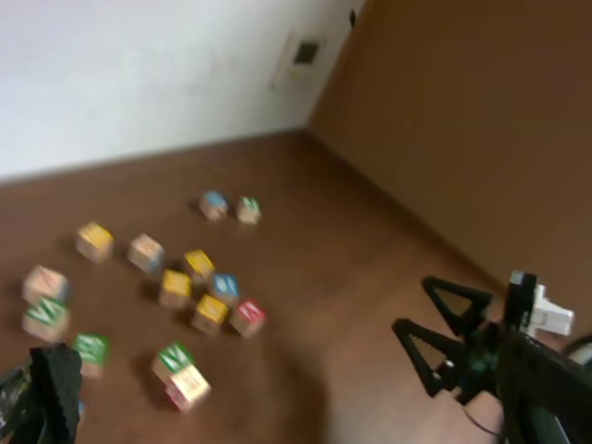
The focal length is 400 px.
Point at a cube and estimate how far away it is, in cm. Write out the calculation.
Location: (95, 239)
Edge pixels: (81, 229), (108, 256)
Span in the image = sqrt((108 - 81)^2 + (256 - 229)^2) = 38 px
Actual span: about 5.2 cm
Distance from the camera = focal length * actual span / span in the image = 400 * 5.2 / 38 = 54.7 cm
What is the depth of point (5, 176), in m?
0.582
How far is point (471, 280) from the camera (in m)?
0.889
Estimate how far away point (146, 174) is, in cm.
72.0
